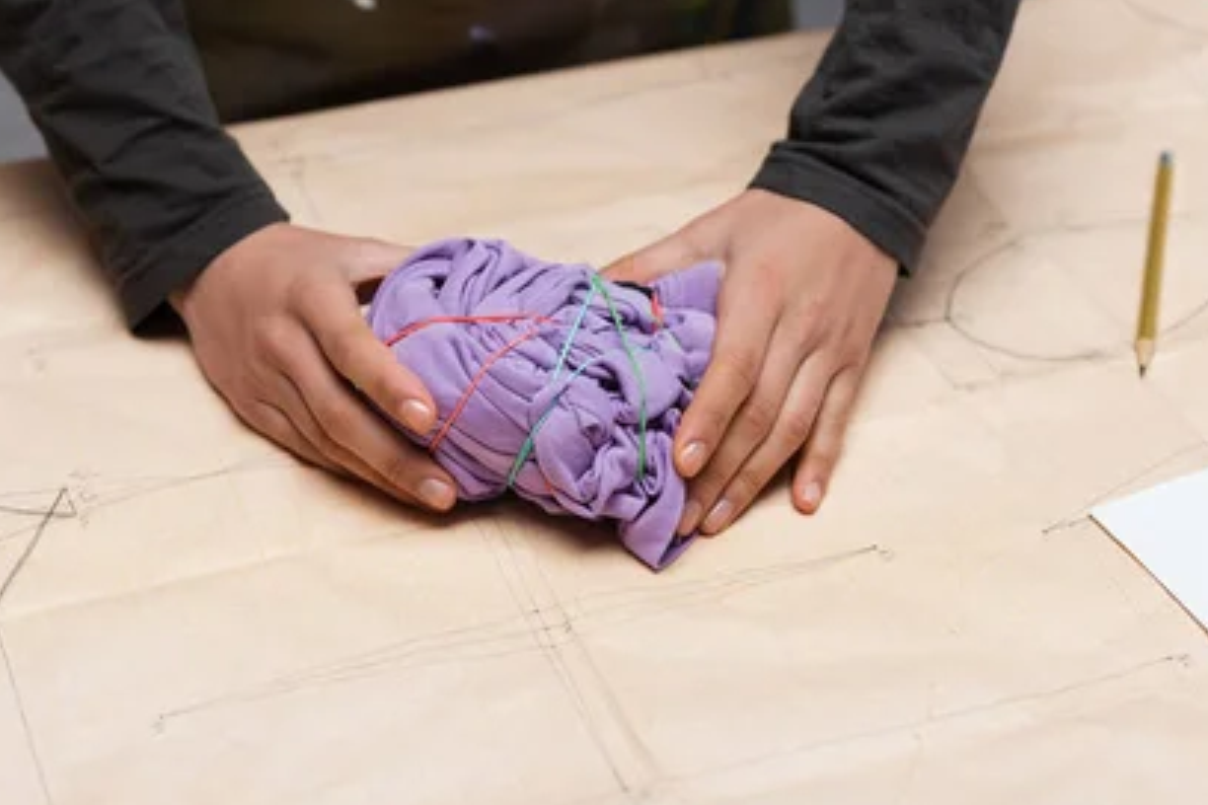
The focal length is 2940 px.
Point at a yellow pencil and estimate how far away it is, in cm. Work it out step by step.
Location: (1156, 264)
Edge pixels: (1141, 374), (1168, 152)
Apparent size = √((1168 − 1141)² + (374 − 152)²) = 224 px
Actual size ≈ 12.3 cm
Depth = focal length × actual size ÷ apparent size = 2940 × 12.3 ÷ 224 = 161.4 cm
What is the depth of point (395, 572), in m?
1.481
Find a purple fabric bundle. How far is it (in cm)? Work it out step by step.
Location: (555, 380)
Edge pixels: (395, 273), (682, 480)
Apparent size = √((682 − 395)² + (480 − 273)²) = 354 px
Actual size ≈ 17.9 cm
Depth = focal length × actual size ÷ apparent size = 2940 × 17.9 ÷ 354 = 148.7 cm
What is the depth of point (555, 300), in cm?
152.2
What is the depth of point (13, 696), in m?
1.411
